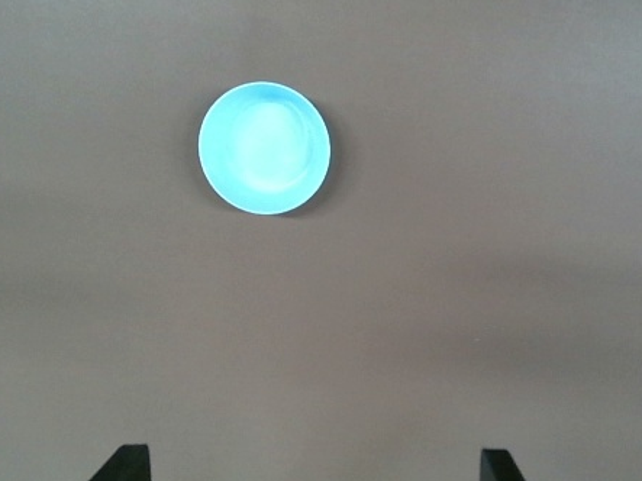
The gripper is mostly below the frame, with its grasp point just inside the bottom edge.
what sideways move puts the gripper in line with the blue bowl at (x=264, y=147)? 3.0in left
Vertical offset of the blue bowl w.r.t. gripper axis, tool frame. 4.8in up
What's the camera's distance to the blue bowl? 21.7in
